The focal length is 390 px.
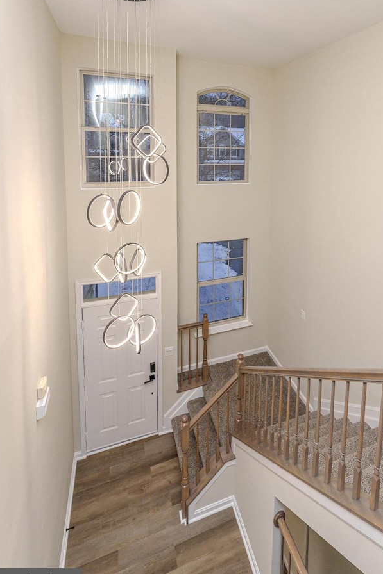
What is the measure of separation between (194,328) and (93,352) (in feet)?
5.49

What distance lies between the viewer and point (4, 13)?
213 centimetres

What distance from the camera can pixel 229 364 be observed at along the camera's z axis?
21.6 feet

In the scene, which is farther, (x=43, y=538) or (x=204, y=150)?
(x=204, y=150)

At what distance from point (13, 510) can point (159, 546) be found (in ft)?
8.88

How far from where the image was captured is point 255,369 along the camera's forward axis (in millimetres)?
4012

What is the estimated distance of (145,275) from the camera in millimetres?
5327

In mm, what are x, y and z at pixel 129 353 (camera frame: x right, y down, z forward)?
(-878, 937, 5520)

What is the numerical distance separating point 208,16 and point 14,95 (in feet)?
8.47

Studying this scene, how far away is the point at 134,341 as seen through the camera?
9.53ft

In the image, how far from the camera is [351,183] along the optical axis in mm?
4574

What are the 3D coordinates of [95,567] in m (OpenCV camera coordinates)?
(-0.98, 2.87, 3.96)

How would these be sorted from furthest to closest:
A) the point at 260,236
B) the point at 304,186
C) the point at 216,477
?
1. the point at 260,236
2. the point at 304,186
3. the point at 216,477

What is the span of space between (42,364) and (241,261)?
417 centimetres

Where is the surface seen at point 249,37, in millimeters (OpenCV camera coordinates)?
(664, -2879, 4593)

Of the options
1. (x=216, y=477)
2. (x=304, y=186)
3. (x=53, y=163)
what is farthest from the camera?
(x=304, y=186)

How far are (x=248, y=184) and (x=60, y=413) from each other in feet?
14.0

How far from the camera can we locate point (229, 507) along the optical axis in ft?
15.6

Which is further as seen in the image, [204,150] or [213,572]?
[204,150]

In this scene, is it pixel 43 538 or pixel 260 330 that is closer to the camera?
pixel 43 538

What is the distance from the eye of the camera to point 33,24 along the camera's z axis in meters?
2.99

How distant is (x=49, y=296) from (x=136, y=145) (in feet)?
5.54

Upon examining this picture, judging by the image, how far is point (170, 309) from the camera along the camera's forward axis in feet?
18.5
